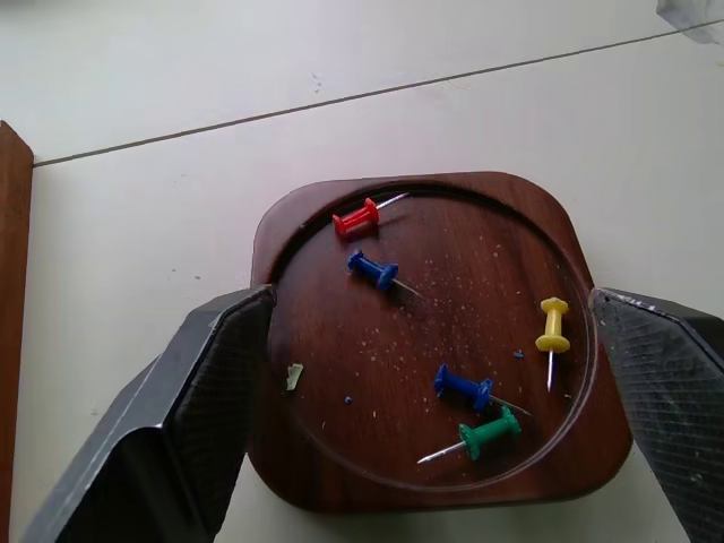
Please report the distance between the lens and the tray at (453,215). (Unit: centimeters)

Approximately 15.5 cm.

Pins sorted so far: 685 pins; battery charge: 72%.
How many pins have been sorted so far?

685 pins.

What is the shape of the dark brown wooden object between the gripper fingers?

It is a square with rounded corners and a circular recess.

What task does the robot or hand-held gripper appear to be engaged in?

The gripper appears to be positioned to pick up or place small items on a wooden surface.

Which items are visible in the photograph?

The photograph shows several pushpins, a dark brown wooden tray or coaster, small scraps of debris, a pale surface and two dark gripper fingers.

